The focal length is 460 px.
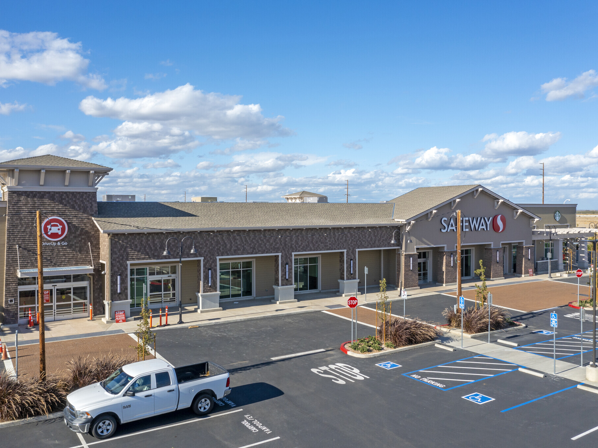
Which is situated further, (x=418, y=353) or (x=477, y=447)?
(x=418, y=353)

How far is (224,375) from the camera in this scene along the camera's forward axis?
48.2ft

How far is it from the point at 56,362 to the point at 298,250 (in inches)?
706

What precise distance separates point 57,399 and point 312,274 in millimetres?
23637

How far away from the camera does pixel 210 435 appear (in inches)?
513

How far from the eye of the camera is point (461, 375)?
1815 centimetres

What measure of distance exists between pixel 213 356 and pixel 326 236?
53.0 ft

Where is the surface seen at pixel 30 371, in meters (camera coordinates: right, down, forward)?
(-10.83, 5.96, 18.24)

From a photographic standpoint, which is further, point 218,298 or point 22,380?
point 218,298

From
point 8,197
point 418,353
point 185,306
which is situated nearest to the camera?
point 418,353

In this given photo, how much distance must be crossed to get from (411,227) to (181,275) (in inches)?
735

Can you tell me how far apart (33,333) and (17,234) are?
19.1 feet

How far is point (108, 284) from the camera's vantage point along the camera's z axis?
86.6ft

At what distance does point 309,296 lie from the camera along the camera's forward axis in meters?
35.0

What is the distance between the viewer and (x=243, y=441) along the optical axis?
41.5 feet

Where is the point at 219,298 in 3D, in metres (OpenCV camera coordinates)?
(-5.70, 5.40, 32.83)

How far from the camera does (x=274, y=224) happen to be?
32291mm

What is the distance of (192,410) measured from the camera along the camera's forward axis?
14477 millimetres

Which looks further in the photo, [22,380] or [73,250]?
[73,250]

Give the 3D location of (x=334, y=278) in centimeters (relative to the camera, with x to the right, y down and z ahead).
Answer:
(293, 443, 3729)

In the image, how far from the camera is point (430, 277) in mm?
41384

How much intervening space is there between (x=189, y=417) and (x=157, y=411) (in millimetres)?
1089

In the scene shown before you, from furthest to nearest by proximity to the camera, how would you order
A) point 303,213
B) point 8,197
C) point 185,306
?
point 303,213 > point 185,306 > point 8,197
